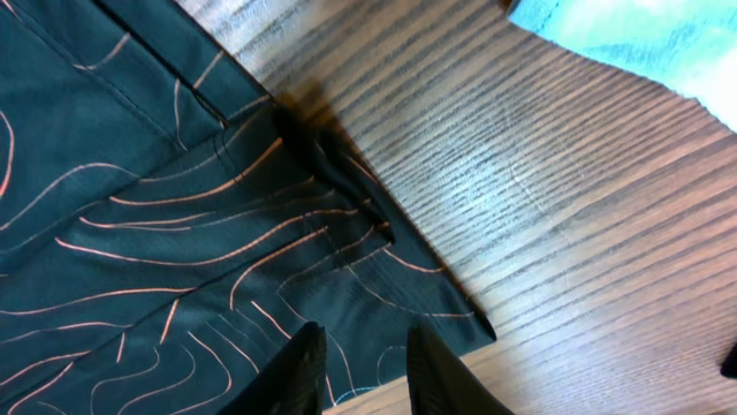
**which closer to fingertip, the light-blue garment seen at (666,39) or the black garment seen at (203,229)**
black garment

